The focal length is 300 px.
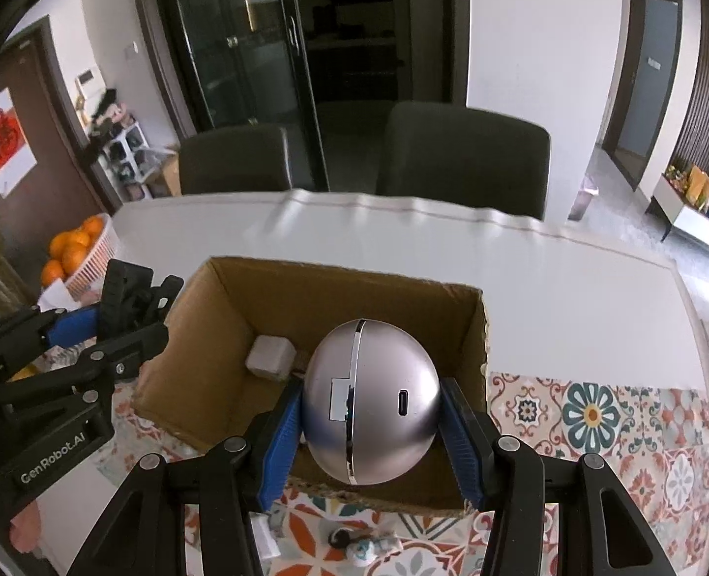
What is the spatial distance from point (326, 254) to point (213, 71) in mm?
1553

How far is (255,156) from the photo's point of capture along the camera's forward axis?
1.965ft

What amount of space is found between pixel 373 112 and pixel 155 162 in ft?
6.946

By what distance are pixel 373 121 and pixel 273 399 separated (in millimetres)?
2794

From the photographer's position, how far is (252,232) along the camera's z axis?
1.683 ft

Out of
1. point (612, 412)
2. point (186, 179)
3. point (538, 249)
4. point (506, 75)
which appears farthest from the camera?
point (506, 75)

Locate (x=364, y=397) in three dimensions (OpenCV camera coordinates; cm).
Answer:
(0.3, 3.6, 9.5)

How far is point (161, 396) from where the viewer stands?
7.70 inches

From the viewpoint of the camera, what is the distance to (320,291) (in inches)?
9.51

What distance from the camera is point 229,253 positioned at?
487mm

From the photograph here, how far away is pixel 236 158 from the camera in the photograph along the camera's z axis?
61.5 centimetres

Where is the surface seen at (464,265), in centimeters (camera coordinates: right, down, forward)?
(15.5, -3.4, 41.1)

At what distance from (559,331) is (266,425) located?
1.246ft

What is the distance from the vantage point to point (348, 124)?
253.1 cm

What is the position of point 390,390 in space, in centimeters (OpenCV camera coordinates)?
(1.2, 3.4, 9.6)

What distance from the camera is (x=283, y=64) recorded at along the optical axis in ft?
3.811

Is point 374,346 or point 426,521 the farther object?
point 426,521

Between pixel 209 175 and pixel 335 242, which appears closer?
pixel 335 242

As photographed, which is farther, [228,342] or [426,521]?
[228,342]

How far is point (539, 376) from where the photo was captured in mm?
295

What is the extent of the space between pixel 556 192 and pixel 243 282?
148.2cm

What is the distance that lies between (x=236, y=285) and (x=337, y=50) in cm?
322.8

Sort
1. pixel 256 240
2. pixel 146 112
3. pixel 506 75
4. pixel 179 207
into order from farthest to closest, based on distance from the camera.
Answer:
pixel 146 112, pixel 506 75, pixel 179 207, pixel 256 240
